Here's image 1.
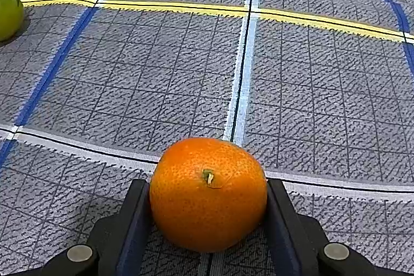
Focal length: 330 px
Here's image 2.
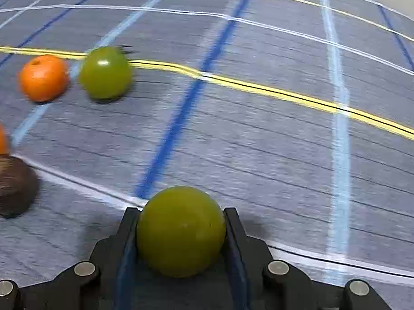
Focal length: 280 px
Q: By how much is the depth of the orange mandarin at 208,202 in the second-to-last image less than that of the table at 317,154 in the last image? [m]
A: 0.053 m
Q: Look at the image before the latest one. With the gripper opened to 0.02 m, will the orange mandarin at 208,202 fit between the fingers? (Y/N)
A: N
